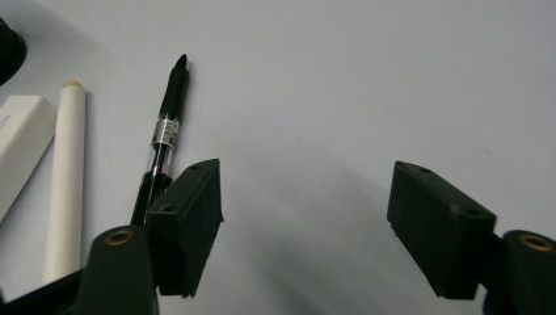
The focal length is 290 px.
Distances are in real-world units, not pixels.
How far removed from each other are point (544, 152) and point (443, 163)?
55mm

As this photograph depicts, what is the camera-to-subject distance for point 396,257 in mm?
124

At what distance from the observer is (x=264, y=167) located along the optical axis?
0.148m

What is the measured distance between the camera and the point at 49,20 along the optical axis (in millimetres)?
220

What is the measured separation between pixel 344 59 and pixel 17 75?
0.716ft

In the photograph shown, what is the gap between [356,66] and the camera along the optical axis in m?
0.185

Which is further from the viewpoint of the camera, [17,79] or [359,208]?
[17,79]

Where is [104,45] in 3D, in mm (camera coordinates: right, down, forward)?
(-124, -81, 203)

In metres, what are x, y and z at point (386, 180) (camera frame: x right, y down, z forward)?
(0.055, 0.011, 0.143)

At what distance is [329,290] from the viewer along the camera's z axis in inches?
4.65

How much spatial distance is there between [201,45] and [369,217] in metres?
0.159

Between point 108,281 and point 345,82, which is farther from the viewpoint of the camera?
point 345,82

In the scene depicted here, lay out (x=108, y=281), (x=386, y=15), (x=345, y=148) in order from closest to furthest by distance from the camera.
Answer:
1. (x=108, y=281)
2. (x=345, y=148)
3. (x=386, y=15)

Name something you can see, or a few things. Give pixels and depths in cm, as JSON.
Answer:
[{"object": "white pen-like stick", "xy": [63, 177], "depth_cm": 13.6}, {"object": "black pen", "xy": [163, 134], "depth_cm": 14.7}, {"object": "flat white eraser-like block", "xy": [20, 148], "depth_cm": 13.9}]

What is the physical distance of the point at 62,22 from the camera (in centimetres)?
21.9

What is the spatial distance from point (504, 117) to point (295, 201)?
13.1 centimetres

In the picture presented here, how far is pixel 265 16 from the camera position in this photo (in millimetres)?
216

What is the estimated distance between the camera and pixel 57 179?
13.6 centimetres
